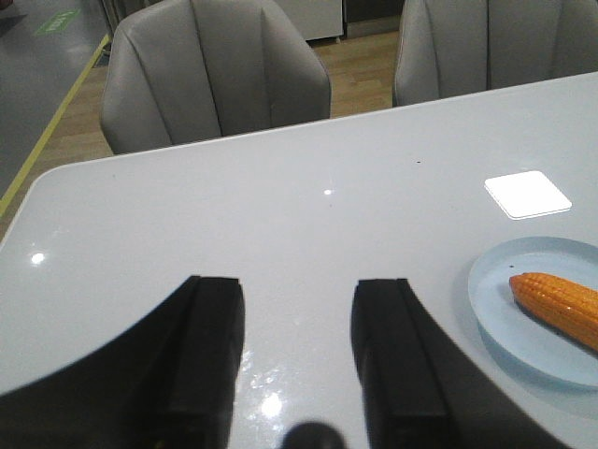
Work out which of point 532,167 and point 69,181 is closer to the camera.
point 532,167
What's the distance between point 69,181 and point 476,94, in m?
0.735
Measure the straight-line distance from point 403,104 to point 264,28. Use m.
0.348
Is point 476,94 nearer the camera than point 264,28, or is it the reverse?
point 476,94
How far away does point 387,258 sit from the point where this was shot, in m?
0.554
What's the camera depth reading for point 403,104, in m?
0.928
